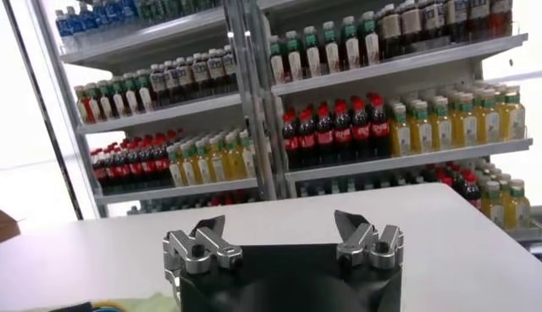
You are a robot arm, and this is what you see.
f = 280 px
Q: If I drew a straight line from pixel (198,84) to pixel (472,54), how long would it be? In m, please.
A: 1.05 meters
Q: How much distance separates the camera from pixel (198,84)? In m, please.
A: 1.22 meters
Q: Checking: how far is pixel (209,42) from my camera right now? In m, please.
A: 1.41 meters
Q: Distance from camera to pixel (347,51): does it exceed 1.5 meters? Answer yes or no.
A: no
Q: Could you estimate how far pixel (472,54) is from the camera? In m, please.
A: 0.96 meters
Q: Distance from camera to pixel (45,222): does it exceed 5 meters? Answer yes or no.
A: no
